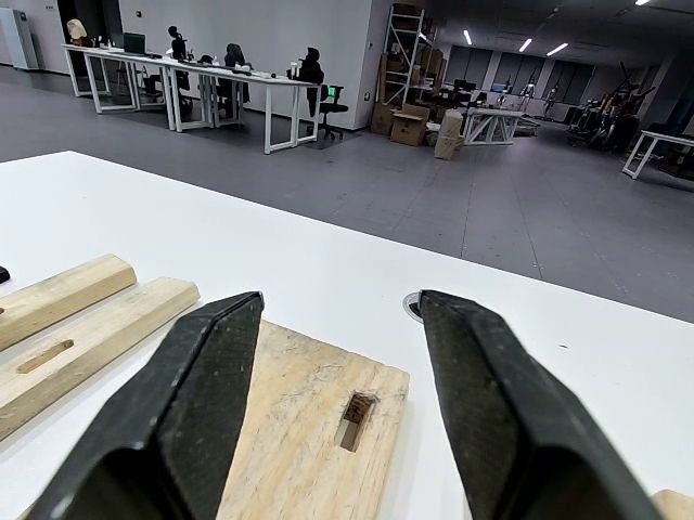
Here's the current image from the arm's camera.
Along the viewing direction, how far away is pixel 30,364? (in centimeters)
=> 20.0 cm.
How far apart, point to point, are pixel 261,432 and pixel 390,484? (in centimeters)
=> 7.9 cm.
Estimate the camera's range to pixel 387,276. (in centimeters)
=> 37.8 cm.
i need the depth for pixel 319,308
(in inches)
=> 12.4 in.
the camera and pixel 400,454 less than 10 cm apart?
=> No.
